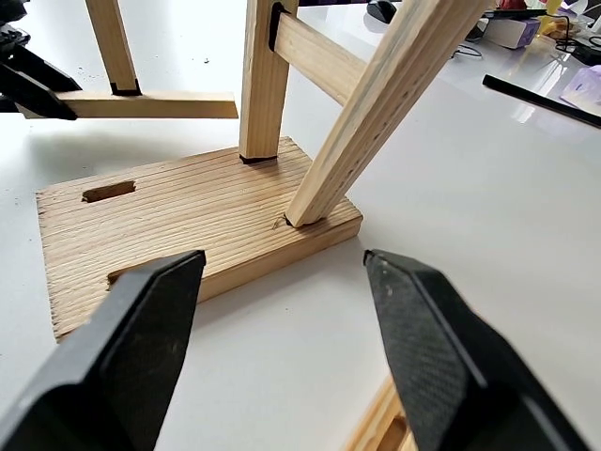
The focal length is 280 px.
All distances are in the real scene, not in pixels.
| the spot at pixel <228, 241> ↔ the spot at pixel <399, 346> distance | 0.160 metres |
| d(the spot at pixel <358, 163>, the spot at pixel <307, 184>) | 0.038 metres |
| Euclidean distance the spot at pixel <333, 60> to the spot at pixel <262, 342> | 0.184 metres |
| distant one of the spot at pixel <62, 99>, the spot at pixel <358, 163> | The spot at pixel <62, 99> |
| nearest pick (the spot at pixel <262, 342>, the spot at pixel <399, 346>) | The spot at pixel <399, 346> |
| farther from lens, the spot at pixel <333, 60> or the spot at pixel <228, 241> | The spot at pixel <228, 241> |
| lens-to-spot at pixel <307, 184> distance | 0.199 metres |
